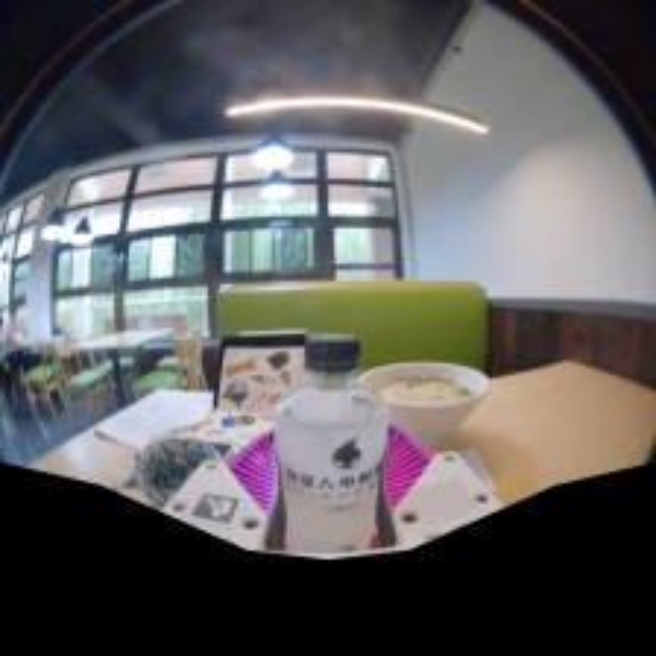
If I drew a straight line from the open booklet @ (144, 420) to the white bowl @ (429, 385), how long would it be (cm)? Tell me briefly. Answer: The Euclidean distance from the open booklet @ (144, 420) to the white bowl @ (429, 385) measures 55 cm.
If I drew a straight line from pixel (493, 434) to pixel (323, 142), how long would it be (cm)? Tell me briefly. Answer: The Euclidean distance from pixel (493, 434) to pixel (323, 142) measures 353 cm.
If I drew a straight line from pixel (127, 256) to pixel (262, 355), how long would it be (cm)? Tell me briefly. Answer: The Euclidean distance from pixel (127, 256) to pixel (262, 355) measures 323 cm.
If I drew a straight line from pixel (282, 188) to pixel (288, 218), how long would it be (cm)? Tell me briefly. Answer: The Euclidean distance from pixel (282, 188) to pixel (288, 218) measures 76 cm.
